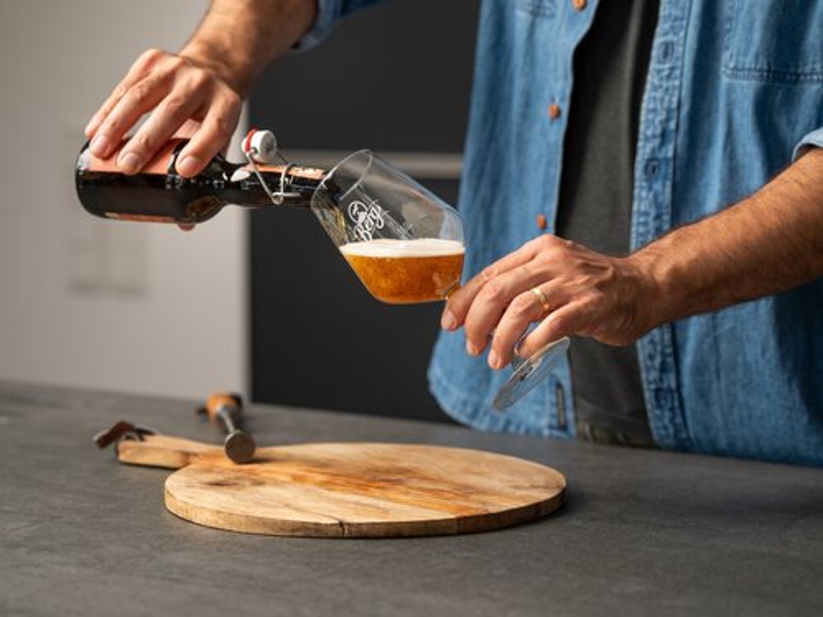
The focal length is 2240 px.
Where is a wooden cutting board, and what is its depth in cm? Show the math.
Location: (349, 487)
Edge pixels: (119, 458), (560, 497)
Size in the image = √((560 − 119)² + (497 − 458)²) = 443 px
Real size ≈ 31.3 cm
Depth = focal length × real size / size in the image = 2240 × 31.3 / 443 = 158.3 cm
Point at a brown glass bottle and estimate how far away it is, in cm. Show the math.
Location: (183, 193)
Edge pixels: (78, 190), (321, 180)
Size in the image = √((321 − 78)² + (190 − 180)²) = 243 px
Real size ≈ 18.6 cm
Depth = focal length × real size / size in the image = 2240 × 18.6 / 243 = 171.5 cm
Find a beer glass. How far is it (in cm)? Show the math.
Location: (407, 245)
Edge pixels: (331, 170), (539, 380)
Size in the image = √((539 − 331)² + (380 − 170)²) = 296 px
Real size ≈ 20.5 cm
Depth = focal length × real size / size in the image = 2240 × 20.5 / 296 = 155.1 cm
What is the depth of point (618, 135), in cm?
192.1
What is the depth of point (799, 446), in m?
1.848
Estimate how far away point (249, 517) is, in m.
1.513
